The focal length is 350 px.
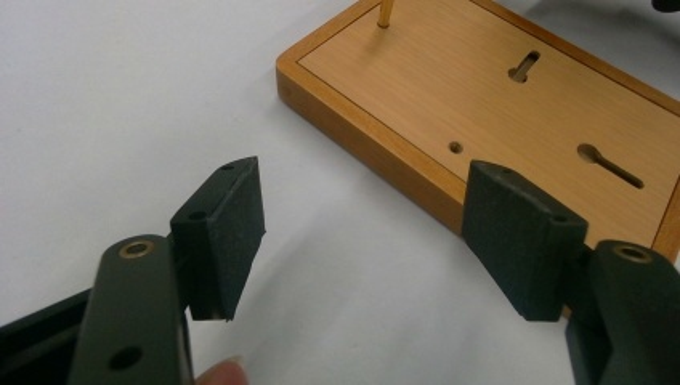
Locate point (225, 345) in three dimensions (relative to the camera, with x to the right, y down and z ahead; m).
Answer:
(-0.039, 0.052, 0.118)

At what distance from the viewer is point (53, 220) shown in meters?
0.133

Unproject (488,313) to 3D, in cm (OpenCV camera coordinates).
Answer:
(5.7, 4.6, 13.3)

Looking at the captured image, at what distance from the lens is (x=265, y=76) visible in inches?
7.06

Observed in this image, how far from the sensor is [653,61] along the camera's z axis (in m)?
0.216

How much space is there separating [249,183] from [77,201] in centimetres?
9.0

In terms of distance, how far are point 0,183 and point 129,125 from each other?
51 mm

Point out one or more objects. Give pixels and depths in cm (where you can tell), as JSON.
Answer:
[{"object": "board", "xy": [497, 105], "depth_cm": 15.2}, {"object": "thin brass peg", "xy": [385, 13]}]

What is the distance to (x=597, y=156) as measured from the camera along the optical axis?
0.144 metres

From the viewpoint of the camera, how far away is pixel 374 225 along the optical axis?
14.6cm

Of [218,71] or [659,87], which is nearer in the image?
[218,71]

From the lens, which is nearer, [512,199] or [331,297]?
[512,199]

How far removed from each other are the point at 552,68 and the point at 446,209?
0.095m

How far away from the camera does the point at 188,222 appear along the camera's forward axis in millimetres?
72

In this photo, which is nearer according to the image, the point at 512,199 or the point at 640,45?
the point at 512,199

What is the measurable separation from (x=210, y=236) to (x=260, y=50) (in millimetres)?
145

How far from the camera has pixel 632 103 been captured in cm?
16.1

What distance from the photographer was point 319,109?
0.500ft
